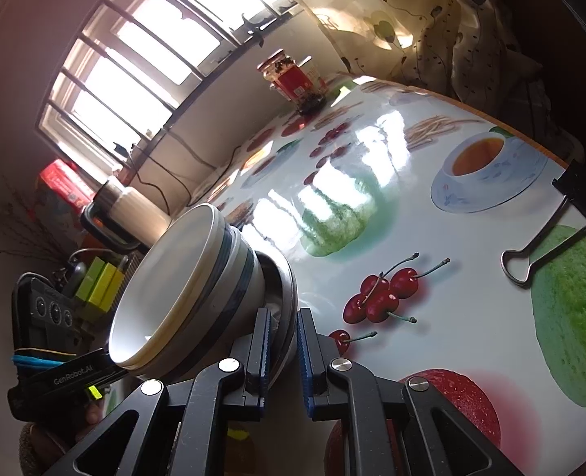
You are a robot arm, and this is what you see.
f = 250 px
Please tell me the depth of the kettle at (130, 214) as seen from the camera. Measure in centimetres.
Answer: 53.8
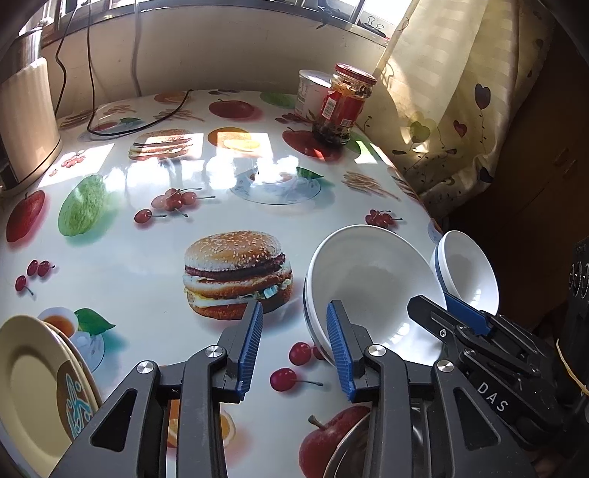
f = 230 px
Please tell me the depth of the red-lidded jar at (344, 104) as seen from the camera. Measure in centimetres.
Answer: 29.6
